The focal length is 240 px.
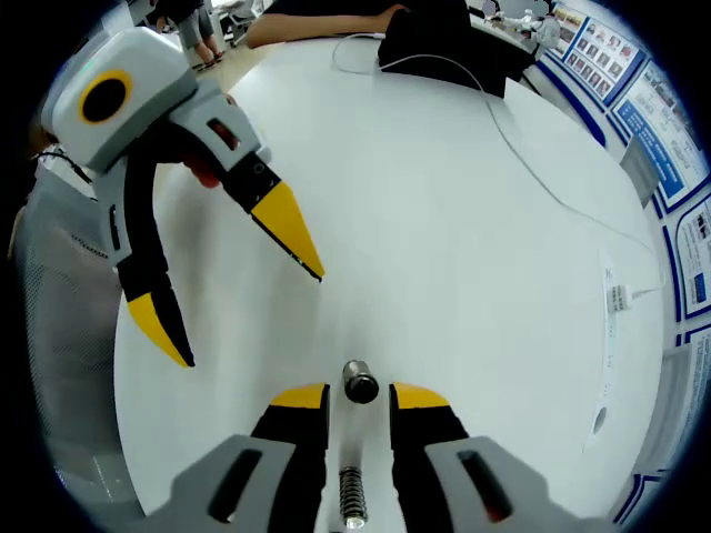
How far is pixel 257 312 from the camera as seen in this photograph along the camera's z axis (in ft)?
0.507

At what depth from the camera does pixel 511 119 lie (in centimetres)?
25.2

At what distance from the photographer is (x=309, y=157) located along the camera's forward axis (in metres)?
0.194

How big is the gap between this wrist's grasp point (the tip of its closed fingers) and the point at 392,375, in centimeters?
3.2

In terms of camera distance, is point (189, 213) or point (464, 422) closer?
point (464, 422)

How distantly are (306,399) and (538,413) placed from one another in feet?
0.710

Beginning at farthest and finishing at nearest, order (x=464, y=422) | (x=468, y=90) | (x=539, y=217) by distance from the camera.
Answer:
1. (x=468, y=90)
2. (x=539, y=217)
3. (x=464, y=422)

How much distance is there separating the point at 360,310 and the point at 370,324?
12mm

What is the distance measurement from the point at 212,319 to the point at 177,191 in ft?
0.479

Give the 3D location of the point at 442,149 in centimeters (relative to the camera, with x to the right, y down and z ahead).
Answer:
(8.7, -13.0, 21.0)

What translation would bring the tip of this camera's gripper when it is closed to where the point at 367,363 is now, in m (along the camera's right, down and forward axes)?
(0.001, 0.000, 0.025)

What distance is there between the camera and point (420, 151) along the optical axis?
0.674 ft

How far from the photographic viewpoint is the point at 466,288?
170mm

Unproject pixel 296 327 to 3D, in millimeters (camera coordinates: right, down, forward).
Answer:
(-44, 37, 154)

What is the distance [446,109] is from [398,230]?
20.5 cm

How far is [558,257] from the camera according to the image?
188 millimetres

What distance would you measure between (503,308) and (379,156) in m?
0.175

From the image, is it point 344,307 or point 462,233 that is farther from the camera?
point 462,233

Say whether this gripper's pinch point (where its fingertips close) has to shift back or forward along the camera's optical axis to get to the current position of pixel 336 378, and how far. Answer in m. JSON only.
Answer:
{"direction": "forward", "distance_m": 0.021}

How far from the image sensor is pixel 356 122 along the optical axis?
8.34 inches

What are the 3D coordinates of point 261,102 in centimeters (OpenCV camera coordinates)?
(-12.4, -21.7, 21.9)

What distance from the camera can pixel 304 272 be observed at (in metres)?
0.165

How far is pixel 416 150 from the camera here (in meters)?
0.205

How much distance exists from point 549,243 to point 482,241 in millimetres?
99

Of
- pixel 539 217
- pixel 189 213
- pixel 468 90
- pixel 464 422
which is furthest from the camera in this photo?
pixel 468 90

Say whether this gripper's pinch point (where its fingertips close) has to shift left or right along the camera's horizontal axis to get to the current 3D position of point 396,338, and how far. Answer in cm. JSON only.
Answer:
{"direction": "right", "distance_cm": 2.1}

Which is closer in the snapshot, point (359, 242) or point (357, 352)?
point (357, 352)
